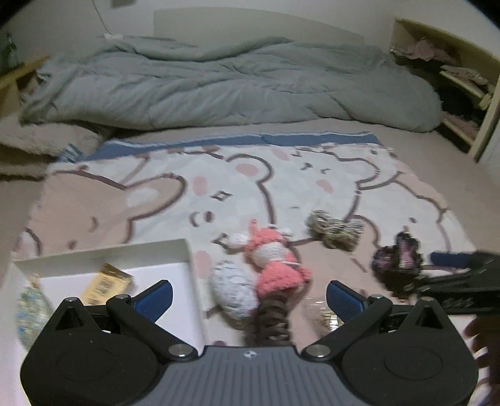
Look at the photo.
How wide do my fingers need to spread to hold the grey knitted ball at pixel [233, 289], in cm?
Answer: 4.8
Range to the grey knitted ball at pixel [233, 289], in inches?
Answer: 10.0
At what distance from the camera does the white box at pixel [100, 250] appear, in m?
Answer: 0.273
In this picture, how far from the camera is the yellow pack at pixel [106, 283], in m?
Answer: 0.260
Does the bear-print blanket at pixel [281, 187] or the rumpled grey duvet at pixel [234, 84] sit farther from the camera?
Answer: rumpled grey duvet
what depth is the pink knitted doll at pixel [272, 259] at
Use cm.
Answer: 30.6
